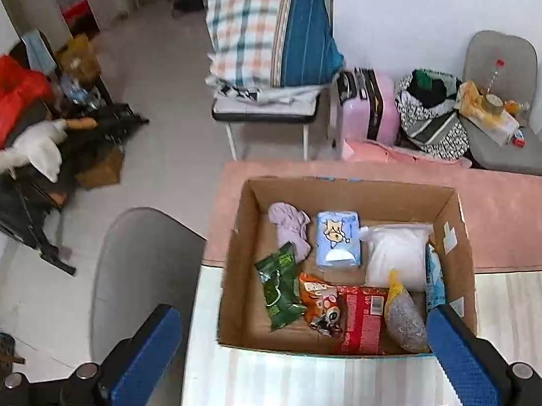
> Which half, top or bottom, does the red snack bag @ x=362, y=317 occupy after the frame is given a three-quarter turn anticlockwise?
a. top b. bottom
b.
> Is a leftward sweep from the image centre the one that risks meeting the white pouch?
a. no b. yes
a.
